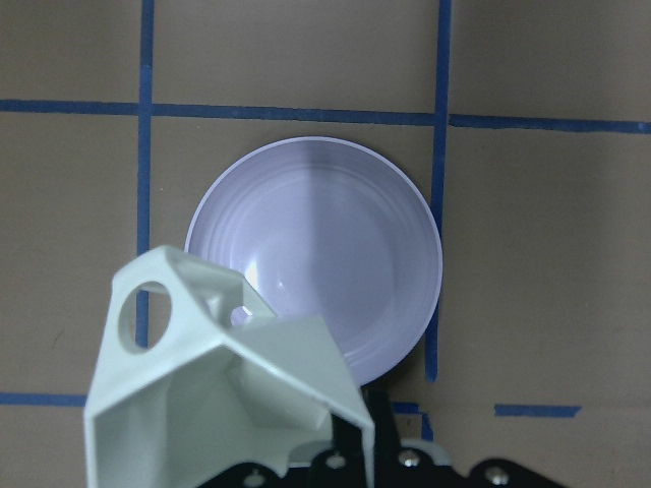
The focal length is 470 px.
### If you stretched a string from the point at x=76, y=210 straight to the point at x=558, y=385, how long would it be in millimetres?
427 mm

### Can you tell how far the point at x=76, y=210 is from the camera in millimetres?
382 mm

### Quick one: depth of the point at x=314, y=448 in millimetres?
134 mm

### Distance of the point at x=620, y=86 from the lens in millimetres?
386 mm

### Give me the depth of the point at x=226, y=45. Use millimetres.
377 mm

### The point at x=226, y=45 to the point at x=537, y=266, how far in millimetres?
313 mm

### Find the distance between the point at x=558, y=385 and the camera. Use millimetres.
399 mm

### dist the point at x=164, y=60 to the point at x=620, y=86 in millimetres?
373 mm

